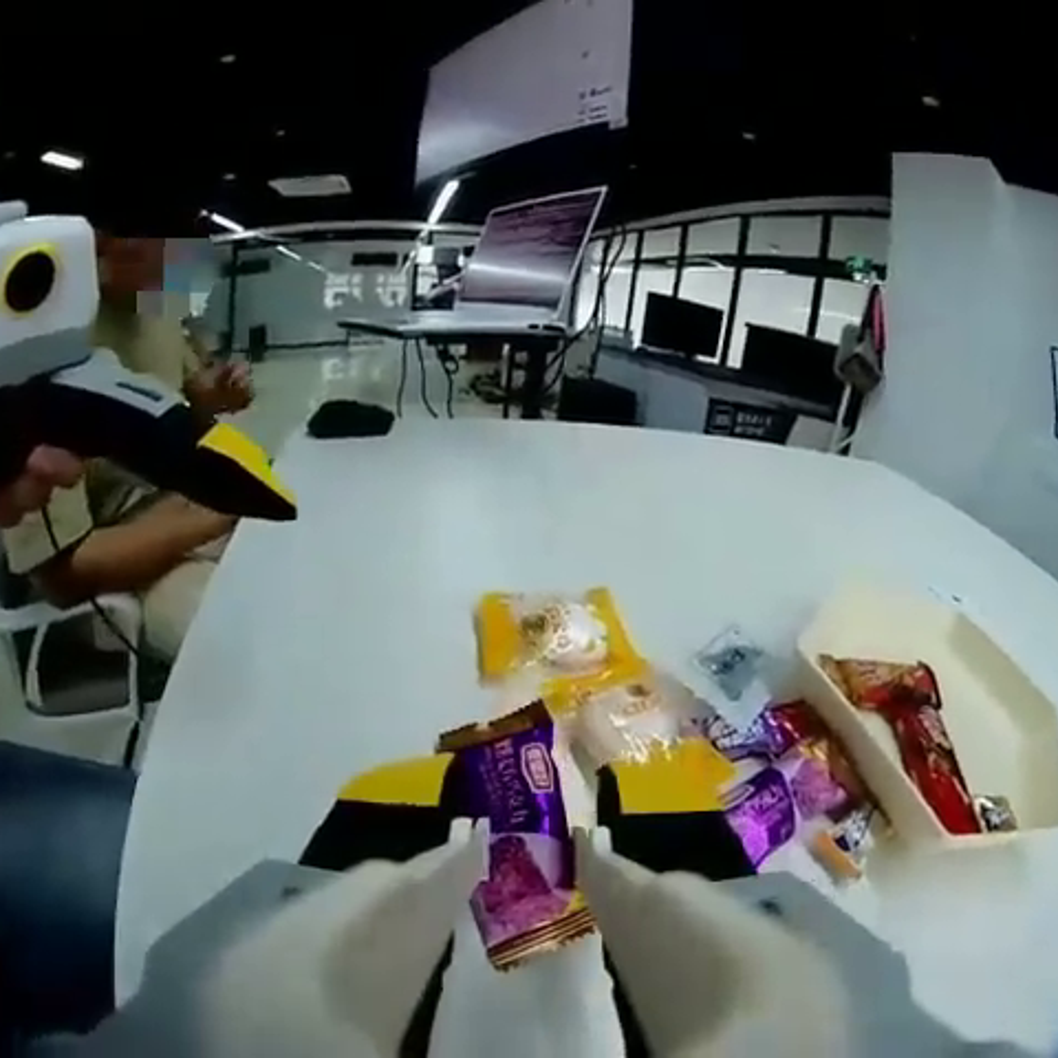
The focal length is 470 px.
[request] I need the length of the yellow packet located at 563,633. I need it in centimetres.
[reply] ~7.0 centimeters
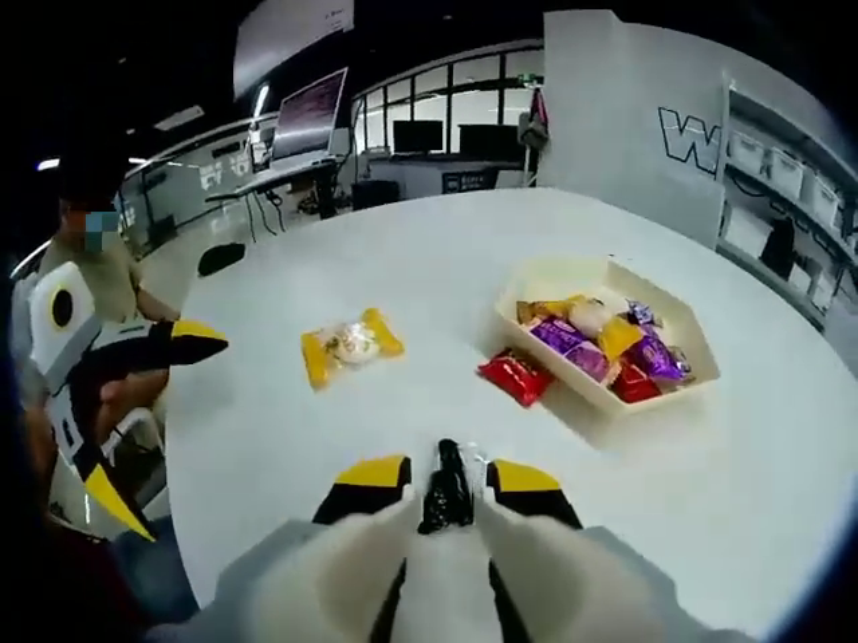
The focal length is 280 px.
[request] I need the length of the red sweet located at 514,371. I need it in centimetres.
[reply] ~4.3 centimeters
